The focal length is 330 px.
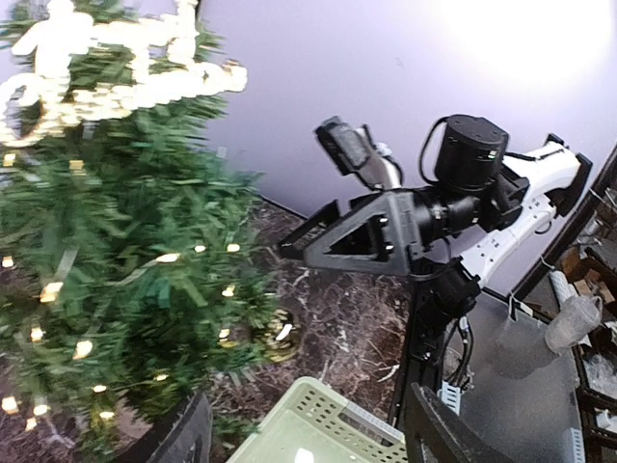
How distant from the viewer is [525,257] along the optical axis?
66.6cm

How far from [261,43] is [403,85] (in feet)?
1.07

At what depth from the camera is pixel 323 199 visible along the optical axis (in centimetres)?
80.2

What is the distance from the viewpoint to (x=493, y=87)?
0.53 metres

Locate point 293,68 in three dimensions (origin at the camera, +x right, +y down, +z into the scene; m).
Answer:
(-0.015, -0.359, 0.666)

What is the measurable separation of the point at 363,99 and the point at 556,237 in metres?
0.54

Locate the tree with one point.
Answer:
(125, 241)

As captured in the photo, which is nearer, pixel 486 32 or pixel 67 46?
pixel 67 46

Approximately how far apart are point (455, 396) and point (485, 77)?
0.59 metres

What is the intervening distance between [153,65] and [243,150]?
2.403 feet

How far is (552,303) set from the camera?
2.25m

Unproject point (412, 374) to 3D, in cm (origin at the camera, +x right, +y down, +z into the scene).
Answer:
(18.6, 23.6, 49.5)

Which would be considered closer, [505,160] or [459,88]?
[505,160]

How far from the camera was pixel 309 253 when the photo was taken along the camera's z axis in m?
0.24

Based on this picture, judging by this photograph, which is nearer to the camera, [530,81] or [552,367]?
[530,81]

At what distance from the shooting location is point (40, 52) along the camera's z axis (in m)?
0.08

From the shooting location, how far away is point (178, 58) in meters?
0.11

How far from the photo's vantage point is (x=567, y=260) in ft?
8.85
